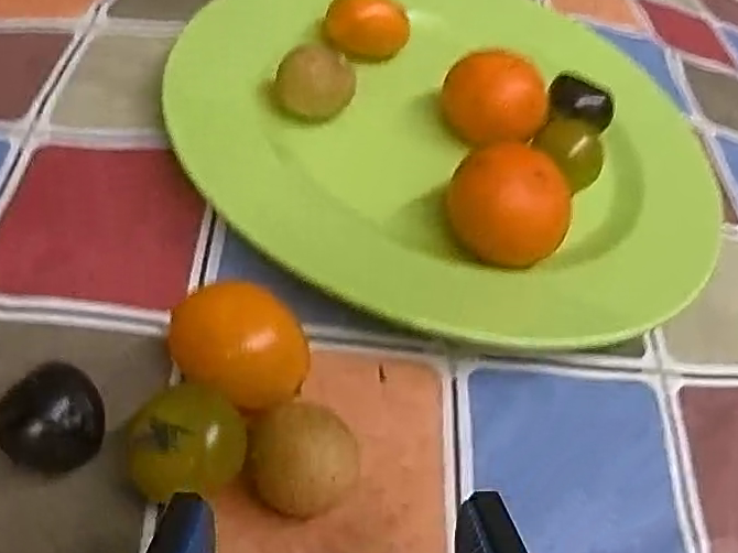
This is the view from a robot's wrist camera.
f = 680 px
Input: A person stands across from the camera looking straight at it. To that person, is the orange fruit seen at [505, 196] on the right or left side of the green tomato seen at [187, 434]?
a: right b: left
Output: b
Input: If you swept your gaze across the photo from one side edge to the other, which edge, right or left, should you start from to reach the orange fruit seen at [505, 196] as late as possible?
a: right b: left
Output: b
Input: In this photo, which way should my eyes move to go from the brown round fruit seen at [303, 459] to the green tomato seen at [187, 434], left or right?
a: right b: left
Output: b
